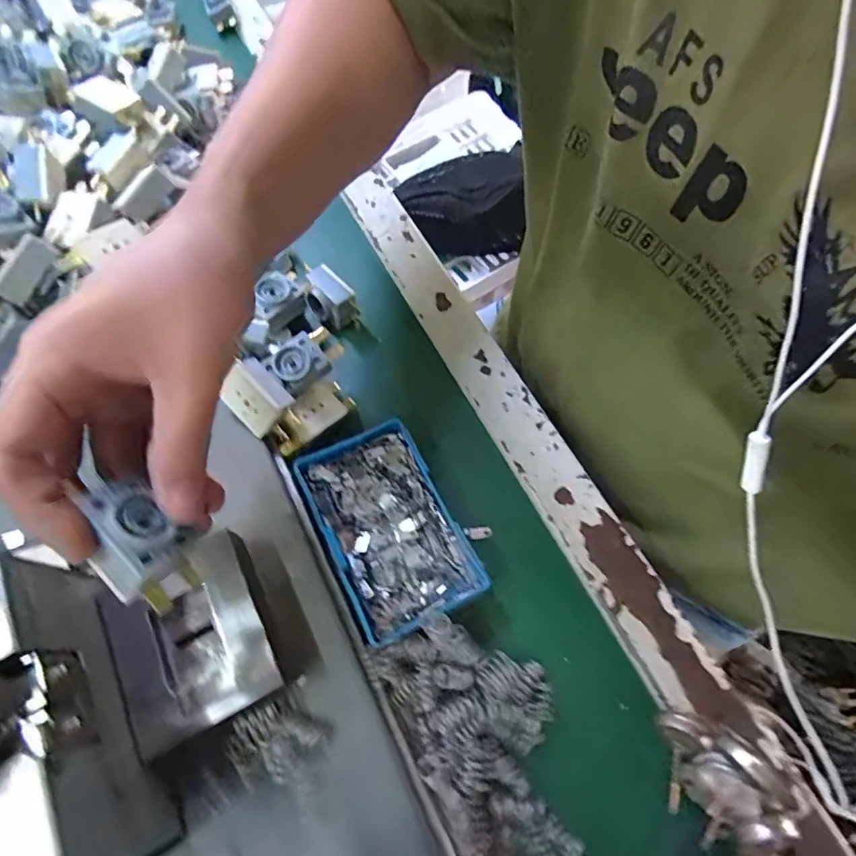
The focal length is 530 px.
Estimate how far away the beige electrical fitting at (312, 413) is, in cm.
33.3
